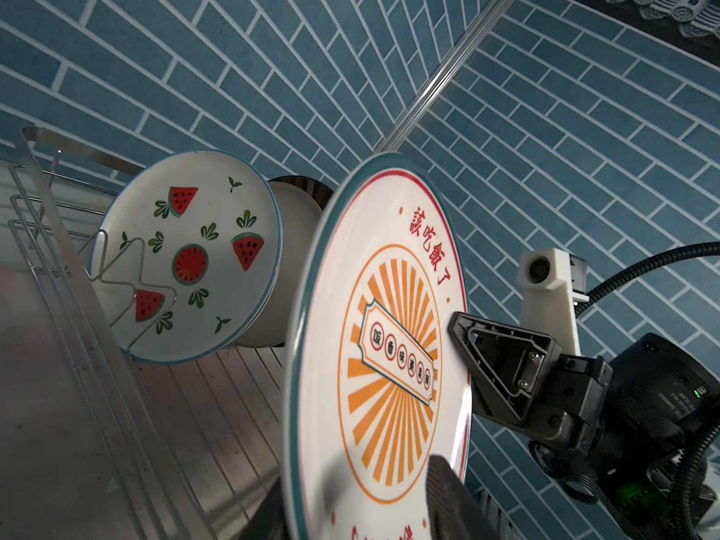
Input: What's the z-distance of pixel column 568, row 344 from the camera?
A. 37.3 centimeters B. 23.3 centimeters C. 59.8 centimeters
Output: B.
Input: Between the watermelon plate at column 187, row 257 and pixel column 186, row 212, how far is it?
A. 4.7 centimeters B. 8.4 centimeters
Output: A.
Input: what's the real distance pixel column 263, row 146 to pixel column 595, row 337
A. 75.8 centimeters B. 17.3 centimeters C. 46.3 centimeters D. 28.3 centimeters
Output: A.
